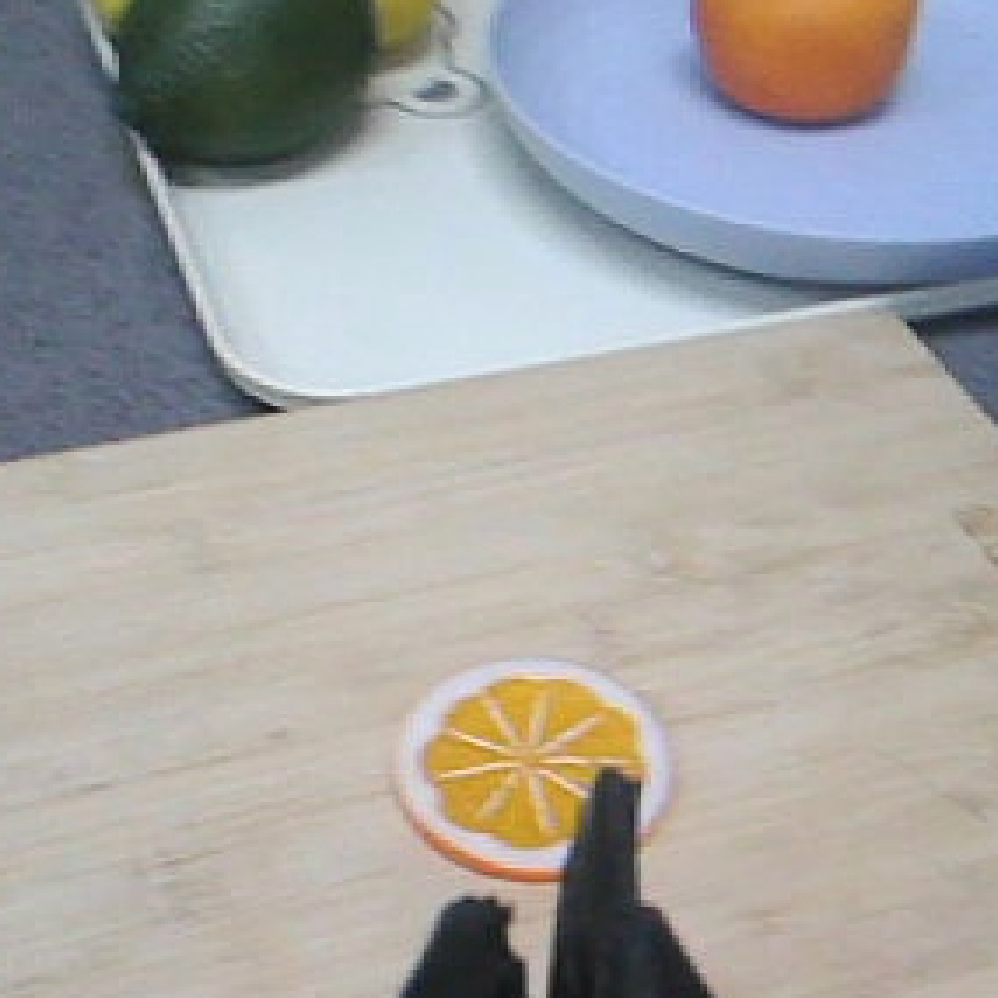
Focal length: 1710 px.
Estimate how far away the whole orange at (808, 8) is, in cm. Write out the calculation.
Actual size ≈ 6.9 cm
Edges: (695, 8), (915, 8)
Apparent size = 915 − 695 = 220 px
Distance from the camera = focal length × actual size / apparent size = 1710 × 6.9 / 220 = 53.6 cm
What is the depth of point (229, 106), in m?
0.51
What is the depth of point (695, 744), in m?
0.36
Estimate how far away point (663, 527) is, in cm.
41.0
